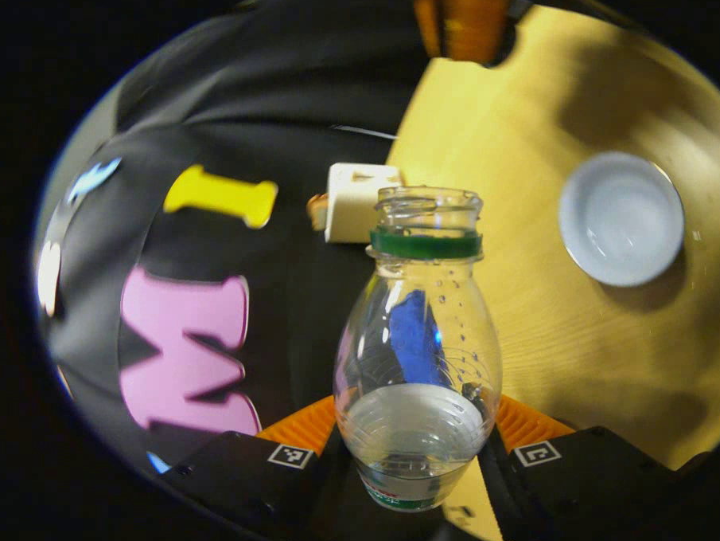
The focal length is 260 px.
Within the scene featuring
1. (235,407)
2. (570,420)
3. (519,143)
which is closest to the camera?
(570,420)

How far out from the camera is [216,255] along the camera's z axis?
0.51 metres

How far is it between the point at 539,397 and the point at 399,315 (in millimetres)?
234

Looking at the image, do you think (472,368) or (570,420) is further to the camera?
(570,420)

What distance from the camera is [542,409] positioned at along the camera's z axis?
16.9cm

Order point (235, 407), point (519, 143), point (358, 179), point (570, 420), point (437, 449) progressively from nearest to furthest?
1. point (437, 449)
2. point (570, 420)
3. point (519, 143)
4. point (235, 407)
5. point (358, 179)

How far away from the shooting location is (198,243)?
0.51m

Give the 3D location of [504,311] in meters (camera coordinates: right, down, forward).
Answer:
(0.157, 0.052, 0.243)

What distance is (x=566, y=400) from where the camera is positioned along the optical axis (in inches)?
5.68

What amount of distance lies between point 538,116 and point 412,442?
0.938ft

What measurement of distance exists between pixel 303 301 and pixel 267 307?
7.7 centimetres

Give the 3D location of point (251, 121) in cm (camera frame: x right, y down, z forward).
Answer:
(-34.0, -46.8, 56.0)

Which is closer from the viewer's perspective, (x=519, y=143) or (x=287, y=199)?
(x=519, y=143)

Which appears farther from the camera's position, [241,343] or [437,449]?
[241,343]

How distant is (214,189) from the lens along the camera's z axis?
1.825ft

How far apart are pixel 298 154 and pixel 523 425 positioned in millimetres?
706

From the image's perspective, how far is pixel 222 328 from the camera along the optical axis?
428 millimetres

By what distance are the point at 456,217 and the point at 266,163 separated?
64.9 cm

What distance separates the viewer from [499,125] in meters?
0.22

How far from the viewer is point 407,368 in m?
0.07

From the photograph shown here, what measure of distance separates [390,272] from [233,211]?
0.61 m

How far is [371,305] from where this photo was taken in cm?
8.0

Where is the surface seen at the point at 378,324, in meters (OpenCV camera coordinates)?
(0.005, 0.019, 0.076)
